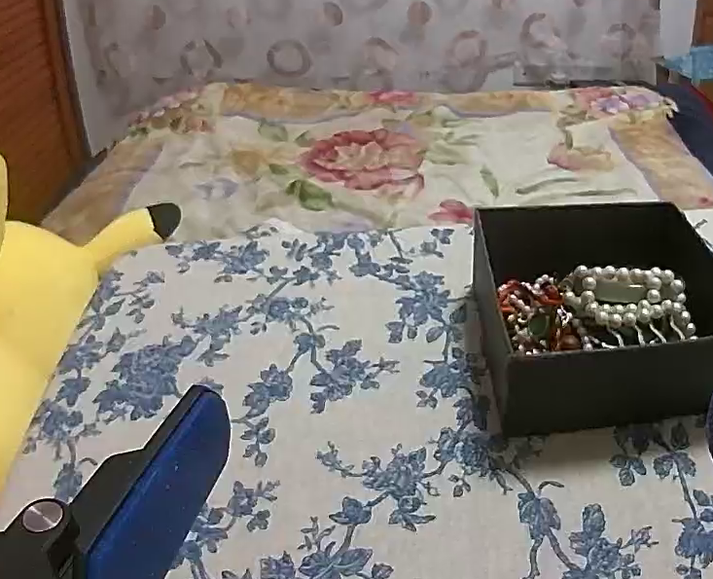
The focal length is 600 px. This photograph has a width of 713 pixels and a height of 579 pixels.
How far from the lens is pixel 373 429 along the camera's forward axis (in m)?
0.30

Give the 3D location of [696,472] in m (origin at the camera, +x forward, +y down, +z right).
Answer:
(0.245, 0.093, 0.158)

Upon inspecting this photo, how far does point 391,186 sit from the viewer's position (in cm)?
109.5

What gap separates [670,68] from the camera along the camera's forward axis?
1777 millimetres

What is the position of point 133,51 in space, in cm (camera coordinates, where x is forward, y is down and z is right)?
(202.7, -85.5, -87.5)

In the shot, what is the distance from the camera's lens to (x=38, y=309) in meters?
0.57

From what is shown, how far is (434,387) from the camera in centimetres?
31.4

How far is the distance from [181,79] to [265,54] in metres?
0.34

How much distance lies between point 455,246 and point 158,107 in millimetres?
1183

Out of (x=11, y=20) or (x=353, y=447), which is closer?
(x=353, y=447)

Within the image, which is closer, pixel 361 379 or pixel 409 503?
pixel 409 503

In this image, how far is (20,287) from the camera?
22.11 inches

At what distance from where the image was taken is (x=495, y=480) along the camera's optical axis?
26.3 cm

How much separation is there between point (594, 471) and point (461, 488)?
6.3 centimetres

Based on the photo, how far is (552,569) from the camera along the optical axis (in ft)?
0.73

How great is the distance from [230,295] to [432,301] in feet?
0.44

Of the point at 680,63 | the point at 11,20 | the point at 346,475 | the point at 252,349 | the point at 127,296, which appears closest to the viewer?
the point at 346,475

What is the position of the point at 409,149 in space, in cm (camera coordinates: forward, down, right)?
(122.1, -29.1, 10.6)

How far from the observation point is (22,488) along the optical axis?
0.27 m

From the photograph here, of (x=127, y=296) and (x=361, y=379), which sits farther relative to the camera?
(x=127, y=296)

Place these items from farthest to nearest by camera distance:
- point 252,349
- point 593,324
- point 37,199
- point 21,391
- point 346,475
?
point 37,199
point 21,391
point 252,349
point 593,324
point 346,475

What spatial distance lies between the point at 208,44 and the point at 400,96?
0.98 meters

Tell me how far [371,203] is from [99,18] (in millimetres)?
1609
